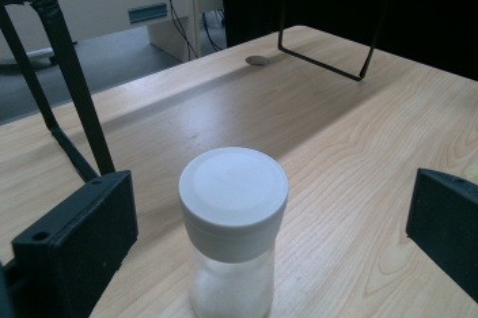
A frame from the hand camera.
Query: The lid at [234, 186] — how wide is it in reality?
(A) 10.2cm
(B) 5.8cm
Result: B
